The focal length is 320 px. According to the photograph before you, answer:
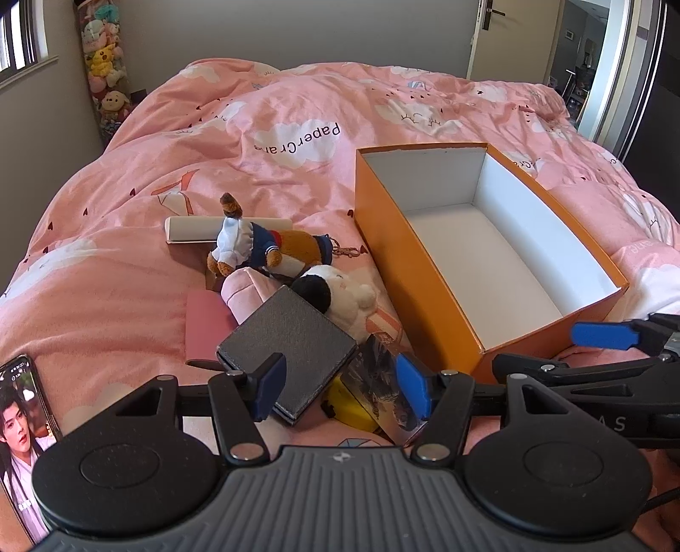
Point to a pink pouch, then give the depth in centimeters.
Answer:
(244, 292), 24.9 centimeters

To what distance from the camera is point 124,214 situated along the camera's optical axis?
314 mm

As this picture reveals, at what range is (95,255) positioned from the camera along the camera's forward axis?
0.767ft

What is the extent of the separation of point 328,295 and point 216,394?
17.5 centimetres

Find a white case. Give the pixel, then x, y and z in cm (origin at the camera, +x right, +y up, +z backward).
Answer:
[191,229], at (-16.5, 5.9, -31.0)

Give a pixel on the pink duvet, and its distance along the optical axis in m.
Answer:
[297, 127], 0.532 m

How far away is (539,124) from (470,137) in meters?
0.32

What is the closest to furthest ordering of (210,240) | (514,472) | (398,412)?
(514,472)
(398,412)
(210,240)

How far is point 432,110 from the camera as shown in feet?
2.26

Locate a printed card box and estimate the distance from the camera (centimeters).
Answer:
(378, 382), 24.4 centimeters

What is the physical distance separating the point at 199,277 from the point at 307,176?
0.27 m

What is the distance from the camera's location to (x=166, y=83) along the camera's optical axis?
0.61 m

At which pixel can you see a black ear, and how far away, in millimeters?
(314,292), 247 millimeters

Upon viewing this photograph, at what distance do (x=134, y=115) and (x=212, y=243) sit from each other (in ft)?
1.73

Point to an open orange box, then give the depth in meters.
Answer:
(407, 271), 0.291 meters

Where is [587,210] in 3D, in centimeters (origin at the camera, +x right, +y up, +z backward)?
(37.0, 11.2, -36.6)

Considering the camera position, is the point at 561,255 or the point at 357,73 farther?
the point at 357,73

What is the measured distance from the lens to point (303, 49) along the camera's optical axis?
4.423 feet

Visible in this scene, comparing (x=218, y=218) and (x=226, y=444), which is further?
(x=218, y=218)

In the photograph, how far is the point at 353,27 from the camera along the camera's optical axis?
1290 millimetres

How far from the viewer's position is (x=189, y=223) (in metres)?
0.31

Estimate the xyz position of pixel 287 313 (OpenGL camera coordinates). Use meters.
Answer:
(-0.039, -0.020, -0.215)

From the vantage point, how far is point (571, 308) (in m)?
0.33
